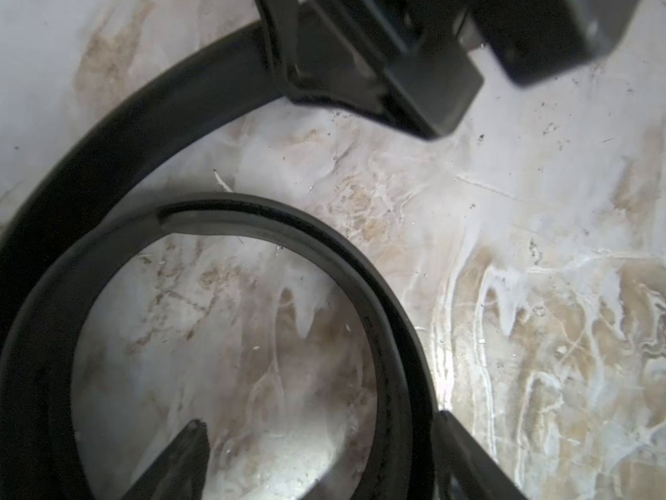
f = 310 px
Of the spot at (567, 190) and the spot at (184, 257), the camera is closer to the spot at (184, 257).
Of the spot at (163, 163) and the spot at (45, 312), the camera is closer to the spot at (45, 312).
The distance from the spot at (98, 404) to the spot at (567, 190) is 226 millimetres.
